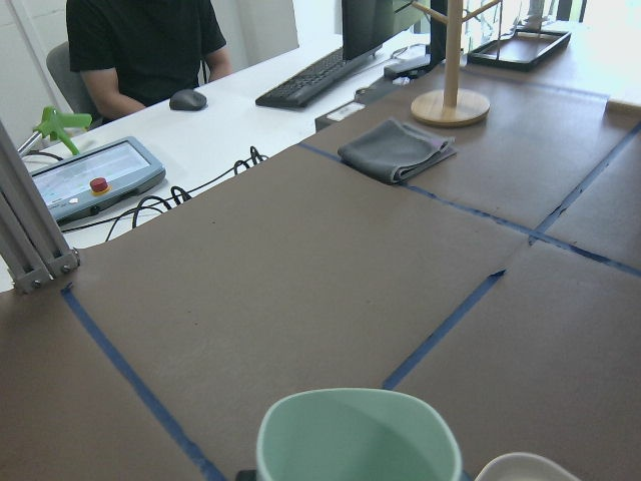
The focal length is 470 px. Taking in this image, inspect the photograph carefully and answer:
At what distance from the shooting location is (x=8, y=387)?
420 millimetres

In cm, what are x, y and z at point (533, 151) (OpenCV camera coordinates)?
(30.3, -13.0, 66.4)

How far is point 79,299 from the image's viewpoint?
509mm

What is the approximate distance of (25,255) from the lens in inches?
19.85

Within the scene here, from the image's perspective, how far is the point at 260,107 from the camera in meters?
1.191

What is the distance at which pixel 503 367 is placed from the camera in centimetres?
38.3

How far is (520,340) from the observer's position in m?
0.402

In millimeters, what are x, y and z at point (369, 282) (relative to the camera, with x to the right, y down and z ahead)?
(50, 40, 483)

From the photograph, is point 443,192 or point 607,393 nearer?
point 607,393

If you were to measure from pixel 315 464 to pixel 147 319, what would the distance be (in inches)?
13.55

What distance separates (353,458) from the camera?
0.179m

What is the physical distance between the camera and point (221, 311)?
18.51 inches

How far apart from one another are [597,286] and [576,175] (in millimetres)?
214

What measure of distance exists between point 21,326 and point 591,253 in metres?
0.597

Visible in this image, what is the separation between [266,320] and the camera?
0.455 m

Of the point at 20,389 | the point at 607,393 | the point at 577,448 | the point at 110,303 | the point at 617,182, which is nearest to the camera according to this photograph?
the point at 577,448

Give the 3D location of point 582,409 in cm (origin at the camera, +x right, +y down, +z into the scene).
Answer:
(19.4, 12.3, 34.5)

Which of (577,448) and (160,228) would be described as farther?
(160,228)

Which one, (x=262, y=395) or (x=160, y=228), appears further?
(x=160, y=228)

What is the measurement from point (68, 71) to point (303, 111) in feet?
2.766

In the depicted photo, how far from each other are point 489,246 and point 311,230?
0.203 m

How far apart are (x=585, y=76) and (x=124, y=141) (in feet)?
3.105

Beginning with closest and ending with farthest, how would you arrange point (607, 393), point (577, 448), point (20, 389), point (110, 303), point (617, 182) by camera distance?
point (577, 448)
point (607, 393)
point (20, 389)
point (110, 303)
point (617, 182)
